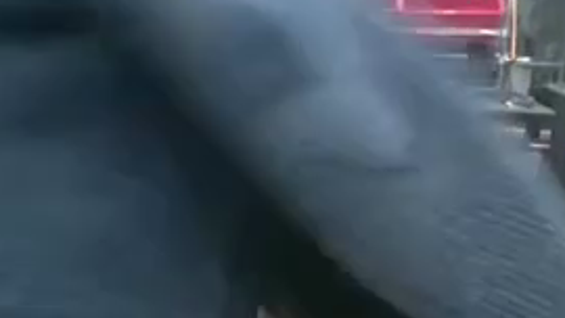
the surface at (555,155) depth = 398.2 cm
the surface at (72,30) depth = 7.7 cm
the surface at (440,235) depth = 7.2 cm
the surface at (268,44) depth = 7.4 cm
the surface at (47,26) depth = 7.7 cm
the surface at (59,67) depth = 7.7 cm
